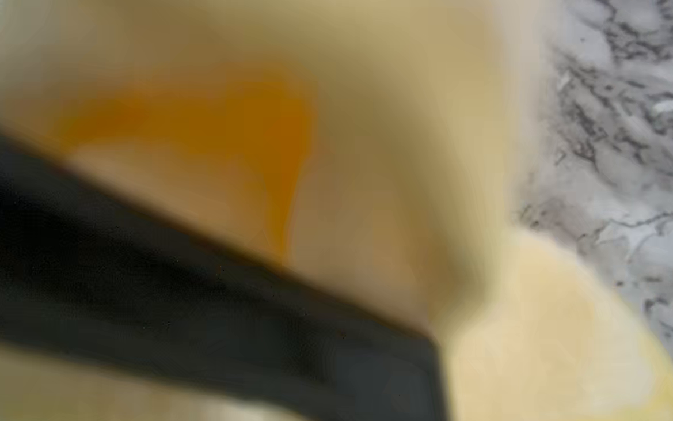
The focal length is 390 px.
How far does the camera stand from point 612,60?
0.109 metres

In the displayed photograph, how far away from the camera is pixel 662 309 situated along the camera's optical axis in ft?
0.306

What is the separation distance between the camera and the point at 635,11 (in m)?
0.108

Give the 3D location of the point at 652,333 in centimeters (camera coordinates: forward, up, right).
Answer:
(9.4, -2.9, 7.9)

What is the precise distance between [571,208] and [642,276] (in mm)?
24

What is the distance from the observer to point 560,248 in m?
0.109

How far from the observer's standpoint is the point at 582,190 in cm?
10.8

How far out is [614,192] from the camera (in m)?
0.104

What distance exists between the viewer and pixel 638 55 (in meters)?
0.106

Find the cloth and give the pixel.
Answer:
(281, 34)

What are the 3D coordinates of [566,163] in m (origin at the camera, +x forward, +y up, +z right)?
(0.112, 0.012, 0.066)

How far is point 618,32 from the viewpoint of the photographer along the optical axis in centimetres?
11.0
